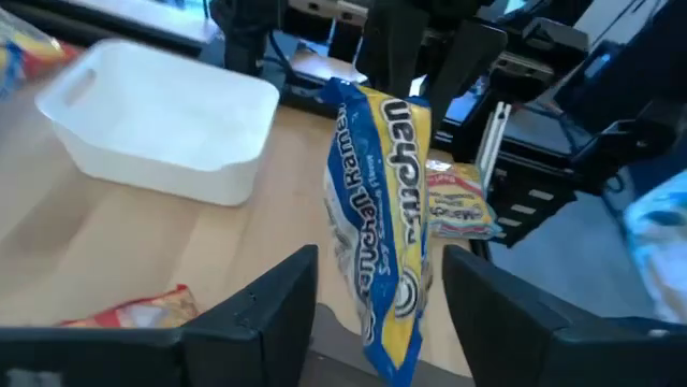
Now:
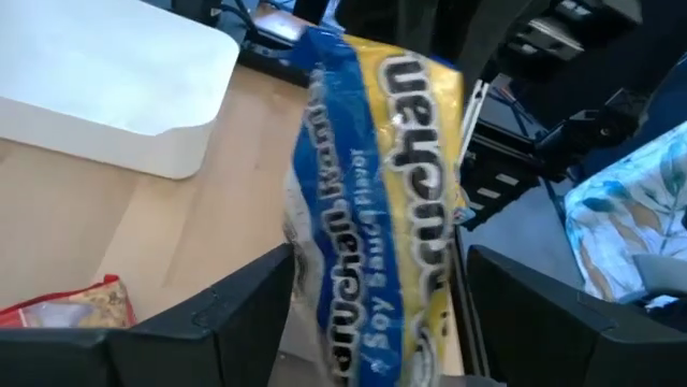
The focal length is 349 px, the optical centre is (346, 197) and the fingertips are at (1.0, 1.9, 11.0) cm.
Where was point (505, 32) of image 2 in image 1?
[469, 72]
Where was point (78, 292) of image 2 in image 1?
[158, 298]
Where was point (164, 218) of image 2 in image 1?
[223, 239]
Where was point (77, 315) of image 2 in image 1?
[158, 316]
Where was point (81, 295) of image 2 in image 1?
[160, 300]
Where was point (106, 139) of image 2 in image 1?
[176, 175]
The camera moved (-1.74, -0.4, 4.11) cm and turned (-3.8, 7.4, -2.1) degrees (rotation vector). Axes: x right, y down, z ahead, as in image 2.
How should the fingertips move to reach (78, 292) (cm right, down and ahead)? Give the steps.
Match in image 1: (158, 298)
Lens distortion: small
Corrected for the turn = (158, 298) rotated by (3.8, -7.4, 2.1) degrees = (96, 272)
Shift in y = 272 - 292 = -20 px
Pixels from centre = 272 - 197 = 75 px
Depth = (focal length · move down - pixels from centre · move ahead) / shift = (349 · (-0.4) - 75 · 4.11) / (-20) = (-139.6 - 308.25) / (-20) = -447.85 / (-20) = 22.4 cm
Right of the camera ≈ -17.5 cm
Down from the camera ≈ 6.2 cm
Offset = (right, down, depth) - fingertips = (-17.5, 6.2, 22.4) - (1.0, 1.9, 11.0) = (-18.5, 4.3, 11.4) cm
Would closing now pinch that exact spot? no
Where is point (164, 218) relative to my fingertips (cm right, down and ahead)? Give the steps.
Match in image 1: (223, 239)
Lens distortion: small
Corrected for the turn = (223, 239) rotated by (3.8, -7.4, 2.1) degrees = (169, 212)
Shift in y = 212 - 218 = -6 px, too small to triangulate
Depth ≈ 29.8 cm
Right of the camera ≈ -15.7 cm
Down from the camera ≈ 1.9 cm
Offset = (right, down, depth) - fingertips = (-15.7, 1.9, 29.8) - (1.0, 1.9, 11.0) = (-16.7, 0.0, 18.8) cm
Would closing now pinch that exact spot? no
